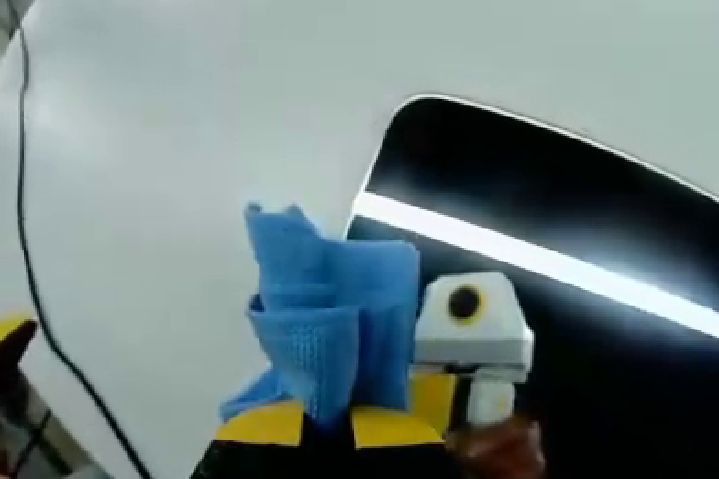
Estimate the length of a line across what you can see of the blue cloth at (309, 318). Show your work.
True size ≈ 4.6 cm
Opposite edges: (249, 311), (413, 331)
Apparent size = √((413 - 249)² + (331 - 311)²) = 165 px
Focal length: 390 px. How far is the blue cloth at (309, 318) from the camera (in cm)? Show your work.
Depth = focal length × true size / apparent size = 390 × 4.6 / 165 = 10.9 cm
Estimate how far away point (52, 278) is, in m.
0.217
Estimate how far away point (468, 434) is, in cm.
10.8
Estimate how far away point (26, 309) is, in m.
0.227
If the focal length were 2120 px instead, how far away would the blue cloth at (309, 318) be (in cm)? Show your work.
Depth = focal length × true size / apparent size = 2120 × 4.6 / 165 = 59.1 cm
